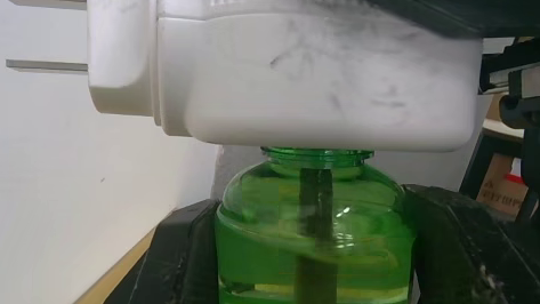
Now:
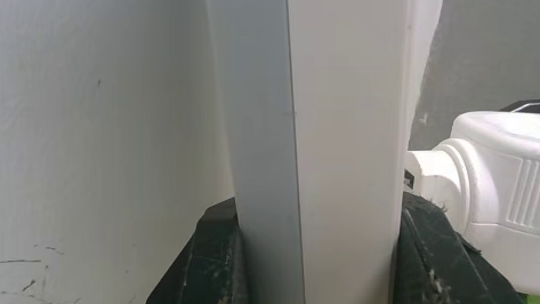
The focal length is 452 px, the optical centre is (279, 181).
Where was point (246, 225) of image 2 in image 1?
moved
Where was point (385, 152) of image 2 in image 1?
moved
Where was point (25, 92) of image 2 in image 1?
out of view
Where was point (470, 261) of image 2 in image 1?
on the gripper
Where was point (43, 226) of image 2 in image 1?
out of view
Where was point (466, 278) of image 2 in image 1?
on the gripper
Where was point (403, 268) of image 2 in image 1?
on the gripper
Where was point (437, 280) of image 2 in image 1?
on the gripper
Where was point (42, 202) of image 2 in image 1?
out of view
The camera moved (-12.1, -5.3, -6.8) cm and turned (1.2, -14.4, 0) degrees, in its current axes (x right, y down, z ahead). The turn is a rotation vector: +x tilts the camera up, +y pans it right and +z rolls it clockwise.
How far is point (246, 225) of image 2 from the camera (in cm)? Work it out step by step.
Match in image 1: it moved, so can't triangulate
Depth by eye ≈ 7.6 cm
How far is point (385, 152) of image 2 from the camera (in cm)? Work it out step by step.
Match in image 1: it moved, so can't triangulate
Depth by eye ≈ 6.7 cm
